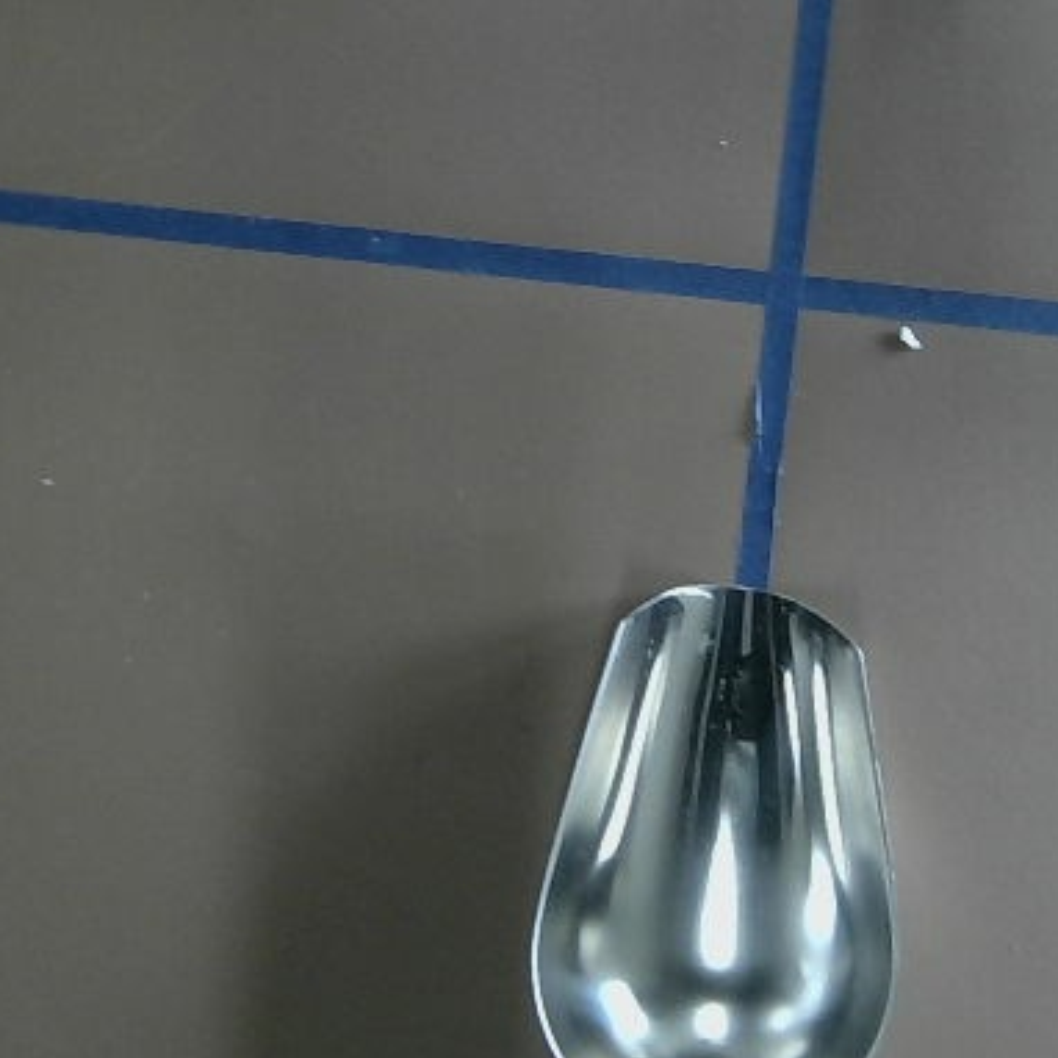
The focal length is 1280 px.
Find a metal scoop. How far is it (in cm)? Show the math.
Location: (715, 951)
Edges: (544, 890), (890, 890)
Apparent size = 890 − 544 = 346 px
Physical size ≈ 9.6 cm
Distance = focal length × physical size / apparent size = 1280 × 9.6 / 346 = 35.5 cm
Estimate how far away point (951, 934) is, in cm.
37.9
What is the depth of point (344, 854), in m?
0.38
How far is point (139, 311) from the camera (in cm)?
38.5
